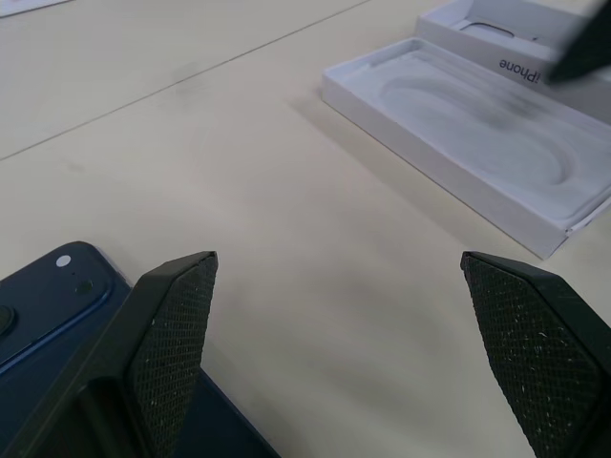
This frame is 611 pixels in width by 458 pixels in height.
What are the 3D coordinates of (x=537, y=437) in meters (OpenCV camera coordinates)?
(0.043, 0.039, 0.070)

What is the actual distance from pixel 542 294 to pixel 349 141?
17.9 centimetres

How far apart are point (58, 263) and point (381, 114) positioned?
0.183 m

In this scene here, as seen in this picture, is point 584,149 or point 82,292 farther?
point 584,149

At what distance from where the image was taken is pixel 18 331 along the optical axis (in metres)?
0.145

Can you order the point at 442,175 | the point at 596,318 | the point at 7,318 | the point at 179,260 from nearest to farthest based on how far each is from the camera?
the point at 596,318 → the point at 179,260 → the point at 7,318 → the point at 442,175

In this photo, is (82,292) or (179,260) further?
(82,292)

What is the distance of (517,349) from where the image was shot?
7.6 centimetres

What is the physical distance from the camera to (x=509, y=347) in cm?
7.9

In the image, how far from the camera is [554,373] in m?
0.065

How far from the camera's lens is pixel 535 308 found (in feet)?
0.232

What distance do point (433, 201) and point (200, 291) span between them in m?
0.150

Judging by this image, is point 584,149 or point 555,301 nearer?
point 555,301

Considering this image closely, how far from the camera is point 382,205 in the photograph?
7.86 inches

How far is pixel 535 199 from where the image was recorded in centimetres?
19.1

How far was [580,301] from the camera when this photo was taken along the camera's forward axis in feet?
0.224

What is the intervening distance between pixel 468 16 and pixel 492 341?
324mm

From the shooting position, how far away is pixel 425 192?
20.7cm

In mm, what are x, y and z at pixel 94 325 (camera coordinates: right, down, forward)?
(-84, 38, 148)

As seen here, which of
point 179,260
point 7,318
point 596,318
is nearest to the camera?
point 596,318

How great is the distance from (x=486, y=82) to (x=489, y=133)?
0.167ft

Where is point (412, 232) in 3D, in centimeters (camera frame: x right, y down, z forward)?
(5.3, 0.1, 18.8)
